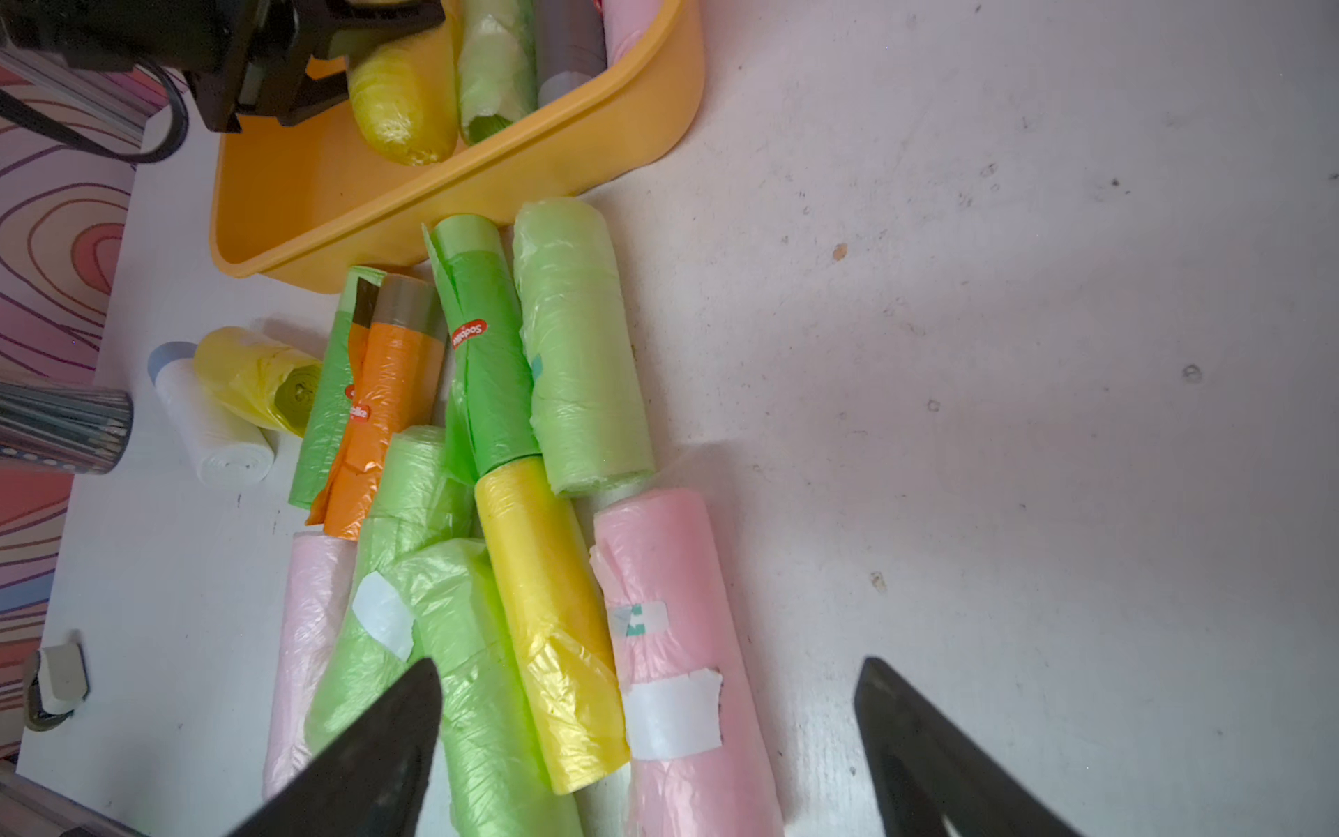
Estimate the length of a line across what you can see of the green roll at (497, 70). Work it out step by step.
True size ~ 4.4 cm
Edges: (457, 72), (535, 70)
Apparent size = sqrt((535 - 457)**2 + (72 - 70)**2) = 78 px
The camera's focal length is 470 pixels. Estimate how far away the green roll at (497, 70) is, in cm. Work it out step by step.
Distance = focal length * true size / apparent size = 470 * 4.4 / 78 = 26.5 cm
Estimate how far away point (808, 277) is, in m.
0.223
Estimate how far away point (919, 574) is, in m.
0.186
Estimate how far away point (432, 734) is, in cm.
9.1
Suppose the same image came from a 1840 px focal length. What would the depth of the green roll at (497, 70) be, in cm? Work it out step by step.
Distance = focal length * true size / apparent size = 1840 * 4.4 / 78 = 103.8 cm
